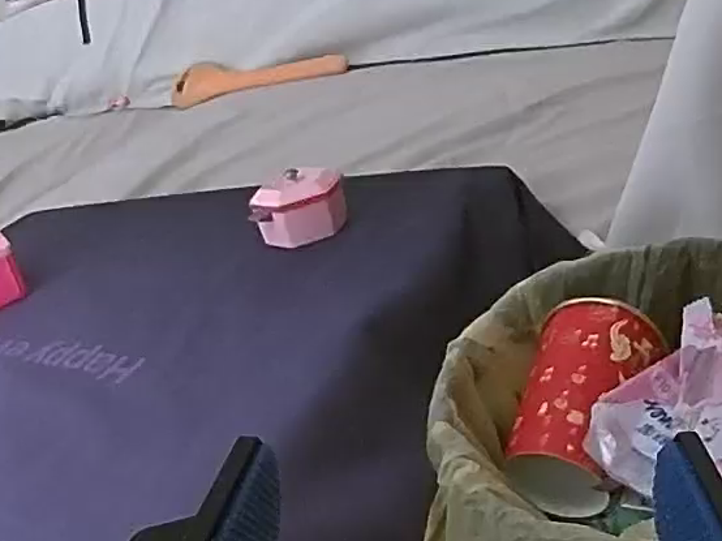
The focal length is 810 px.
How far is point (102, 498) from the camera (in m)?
0.320
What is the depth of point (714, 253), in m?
0.416
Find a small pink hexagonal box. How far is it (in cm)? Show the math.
Pixel: (301, 207)
Opposite edges: (249, 207), (346, 207)
Apparent size = 346 - 249 = 97 px
Physical size ≈ 6.8 cm
Depth = focal length · physical size / apparent size = 810 · 6.8 / 97 = 56.8 cm
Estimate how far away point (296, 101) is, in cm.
108.9
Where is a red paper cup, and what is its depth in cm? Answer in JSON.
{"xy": [591, 350], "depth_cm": 36.0}
